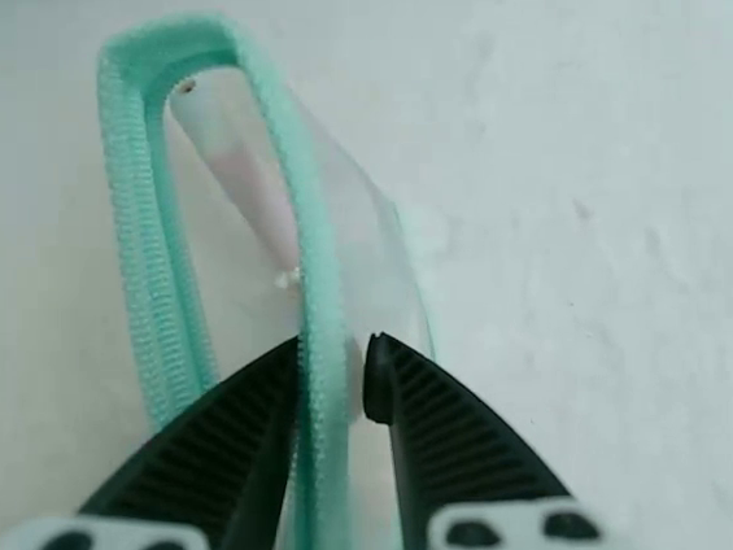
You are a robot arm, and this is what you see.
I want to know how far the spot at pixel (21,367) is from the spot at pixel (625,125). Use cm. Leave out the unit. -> 34.8
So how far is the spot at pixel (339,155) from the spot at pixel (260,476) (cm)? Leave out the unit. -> 23.3
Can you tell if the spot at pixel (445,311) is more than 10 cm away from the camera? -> Yes
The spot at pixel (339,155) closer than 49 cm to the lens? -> Yes
